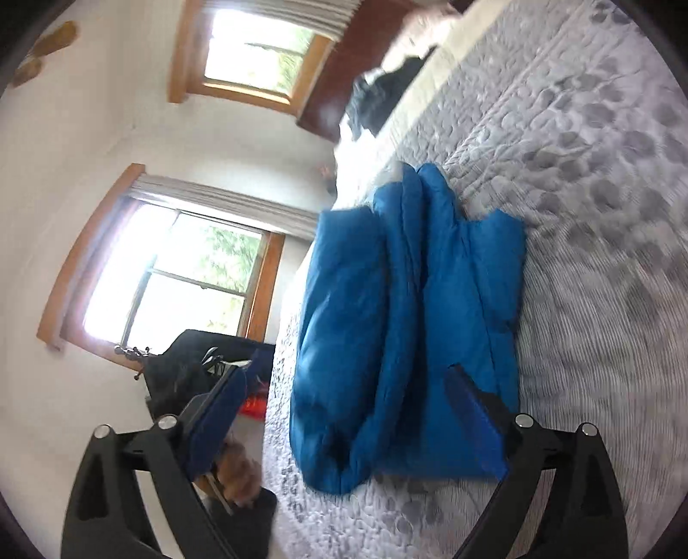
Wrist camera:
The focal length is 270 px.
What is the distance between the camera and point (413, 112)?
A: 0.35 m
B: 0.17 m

A

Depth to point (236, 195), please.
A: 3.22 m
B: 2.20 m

B

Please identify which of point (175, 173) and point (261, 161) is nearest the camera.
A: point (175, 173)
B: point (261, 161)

A

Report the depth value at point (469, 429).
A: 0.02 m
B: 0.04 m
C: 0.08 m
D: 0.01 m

C

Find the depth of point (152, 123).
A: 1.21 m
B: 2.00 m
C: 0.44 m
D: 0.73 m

B

